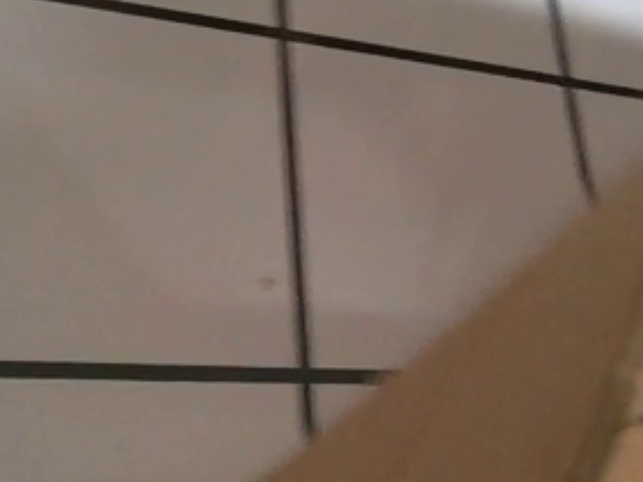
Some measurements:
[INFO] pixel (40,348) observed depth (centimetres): 20
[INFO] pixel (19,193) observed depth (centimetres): 21
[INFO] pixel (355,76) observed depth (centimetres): 27
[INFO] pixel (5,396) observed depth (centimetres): 20
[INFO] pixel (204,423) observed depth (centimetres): 21
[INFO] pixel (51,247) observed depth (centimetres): 21
